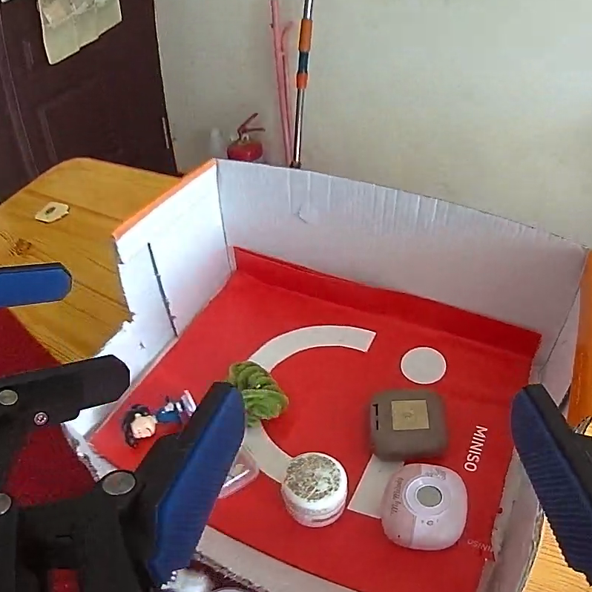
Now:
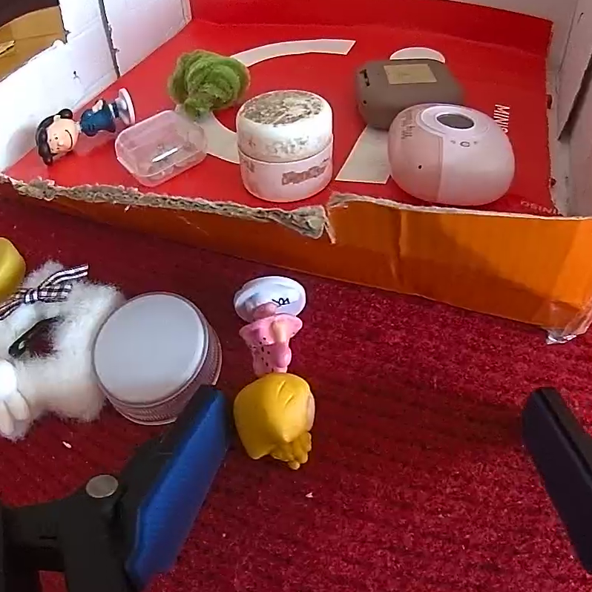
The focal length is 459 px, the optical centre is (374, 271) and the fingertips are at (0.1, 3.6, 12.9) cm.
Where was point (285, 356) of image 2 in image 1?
out of view
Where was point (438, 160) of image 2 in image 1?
[410, 535]
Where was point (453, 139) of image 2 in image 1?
[423, 518]
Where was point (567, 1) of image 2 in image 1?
[556, 318]
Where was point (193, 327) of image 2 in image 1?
out of view
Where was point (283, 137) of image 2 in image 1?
[313, 508]
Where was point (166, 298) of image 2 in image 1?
out of view
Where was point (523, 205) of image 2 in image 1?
[468, 546]
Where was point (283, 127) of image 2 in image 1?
[313, 503]
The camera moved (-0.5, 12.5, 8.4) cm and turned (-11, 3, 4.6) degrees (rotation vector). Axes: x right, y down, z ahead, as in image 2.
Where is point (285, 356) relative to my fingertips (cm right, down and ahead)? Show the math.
In image 1: out of view, so can't triangulate
Depth by eye ~ 11.5 cm
Right of the camera = (x - centre x) * depth / focal length = (285 - 374) * 11.5 / 459 = -2.2 cm
Down from the camera = (y - centre y) * depth / focal length = (356 - 271) * 11.5 / 459 = 2.1 cm
Offset = (right, down, depth) - fingertips = (-2.2, 2.1, 11.5) - (0.1, 3.6, 12.9) = (-2.3, -1.5, -1.4) cm
Between the fingers? maybe
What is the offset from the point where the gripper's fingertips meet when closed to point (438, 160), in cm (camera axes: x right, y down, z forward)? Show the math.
In image 1: (410, 535)
Lens distortion: too large to triangulate
Depth by eye ~ 14.3 cm
Right of the camera = (x - centre x) * depth / focal length = (438 - 374) * 14.3 / 459 = 2.0 cm
Down from the camera = (y - centre y) * depth / focal length = (160 - 271) * 14.3 / 459 = -3.5 cm
Offset = (right, down, depth) - fingertips = (2.0, -3.5, 14.3) - (0.1, 3.6, 12.9) = (1.9, -7.1, 1.4) cm
Between the fingers? no
